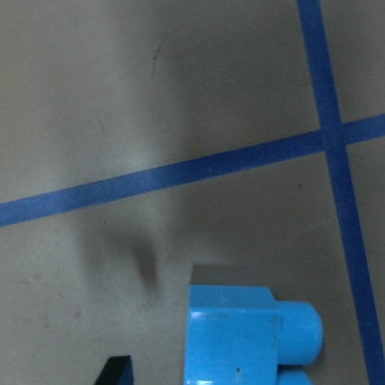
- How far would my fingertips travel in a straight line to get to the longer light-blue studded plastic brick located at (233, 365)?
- 15 millimeters
